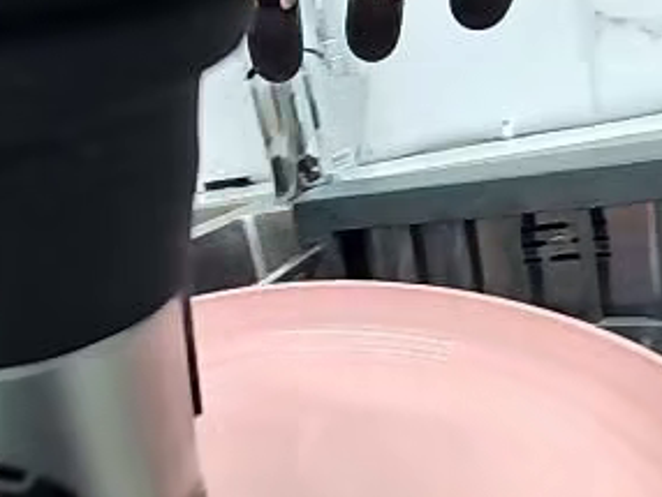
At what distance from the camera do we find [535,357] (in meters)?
0.214

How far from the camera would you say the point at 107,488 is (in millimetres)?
64

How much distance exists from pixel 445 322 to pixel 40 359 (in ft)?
0.588

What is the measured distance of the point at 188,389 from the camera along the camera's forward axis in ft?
0.236

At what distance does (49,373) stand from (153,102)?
25 mm

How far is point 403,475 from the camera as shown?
0.205 metres

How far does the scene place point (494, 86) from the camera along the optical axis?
46.4 centimetres

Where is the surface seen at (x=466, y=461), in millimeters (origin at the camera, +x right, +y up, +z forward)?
(37, -59, 203)

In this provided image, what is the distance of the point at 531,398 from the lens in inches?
8.13

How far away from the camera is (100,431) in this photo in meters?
0.062

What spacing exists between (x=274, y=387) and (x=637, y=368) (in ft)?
0.341

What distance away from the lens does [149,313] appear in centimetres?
6.2

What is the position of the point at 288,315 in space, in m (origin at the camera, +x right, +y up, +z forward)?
(-0.015, -0.022, 0.231)

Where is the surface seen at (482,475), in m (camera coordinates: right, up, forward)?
(0.041, -0.061, 0.198)

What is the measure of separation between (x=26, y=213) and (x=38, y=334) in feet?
0.036

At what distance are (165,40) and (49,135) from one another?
0.011 m

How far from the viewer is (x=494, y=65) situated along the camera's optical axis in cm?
46.1
